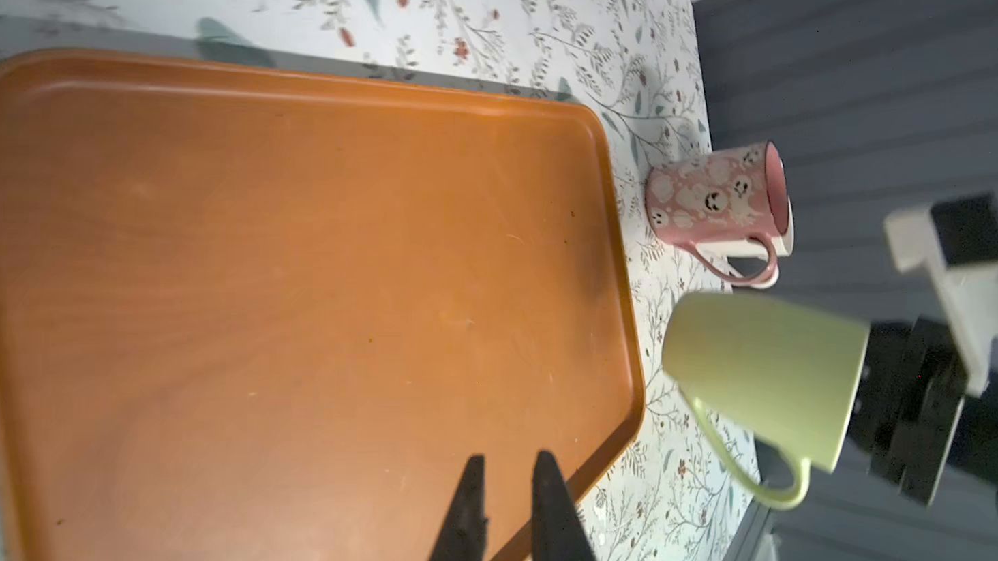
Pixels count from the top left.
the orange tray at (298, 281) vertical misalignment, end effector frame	down 3 cm
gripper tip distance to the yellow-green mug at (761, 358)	23 cm
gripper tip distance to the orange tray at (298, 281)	14 cm
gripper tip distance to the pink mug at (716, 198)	40 cm
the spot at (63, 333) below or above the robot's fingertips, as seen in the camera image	above
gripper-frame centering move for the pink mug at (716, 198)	right 20 cm, then down 9 cm
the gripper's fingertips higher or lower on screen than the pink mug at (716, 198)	lower
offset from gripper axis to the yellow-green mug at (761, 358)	right 15 cm, then down 10 cm
